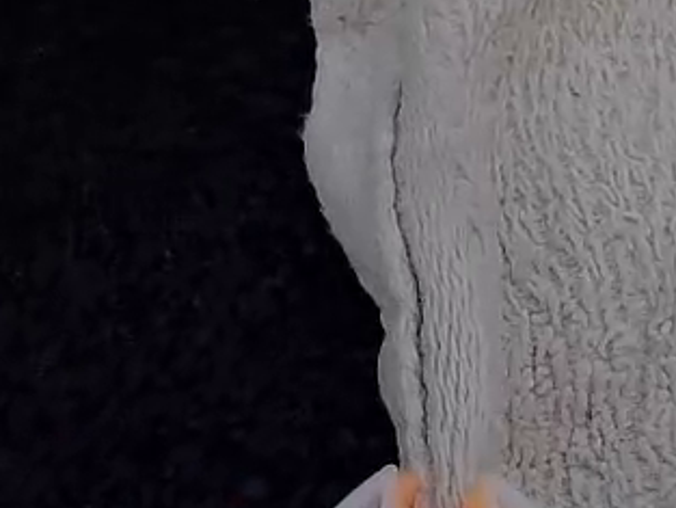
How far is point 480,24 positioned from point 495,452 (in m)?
0.054

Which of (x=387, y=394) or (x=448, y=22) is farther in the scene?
(x=448, y=22)

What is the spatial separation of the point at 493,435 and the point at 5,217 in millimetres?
59

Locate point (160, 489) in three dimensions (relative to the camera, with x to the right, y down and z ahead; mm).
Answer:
(-18, 23, 116)

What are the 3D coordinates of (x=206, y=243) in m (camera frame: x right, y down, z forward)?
(-0.014, -0.001, 0.128)

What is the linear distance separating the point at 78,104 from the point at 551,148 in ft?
0.184

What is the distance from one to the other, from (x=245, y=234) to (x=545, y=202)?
0.035 meters

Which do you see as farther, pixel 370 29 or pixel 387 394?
pixel 370 29

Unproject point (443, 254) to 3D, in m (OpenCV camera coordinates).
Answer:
(0.012, 0.000, 0.131)

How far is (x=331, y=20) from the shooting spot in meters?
0.143

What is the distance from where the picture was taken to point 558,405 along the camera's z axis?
0.126 metres

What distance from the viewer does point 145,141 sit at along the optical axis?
0.134 meters

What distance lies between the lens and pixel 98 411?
4.70 inches

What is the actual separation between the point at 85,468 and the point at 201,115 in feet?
0.141

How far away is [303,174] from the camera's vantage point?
13.2cm

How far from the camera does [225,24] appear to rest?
14.1 cm

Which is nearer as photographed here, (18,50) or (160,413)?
(160,413)

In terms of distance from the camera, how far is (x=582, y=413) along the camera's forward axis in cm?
12.5

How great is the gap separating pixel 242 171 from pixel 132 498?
0.038m

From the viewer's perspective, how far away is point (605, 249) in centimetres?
13.3

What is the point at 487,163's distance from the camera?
0.451 ft
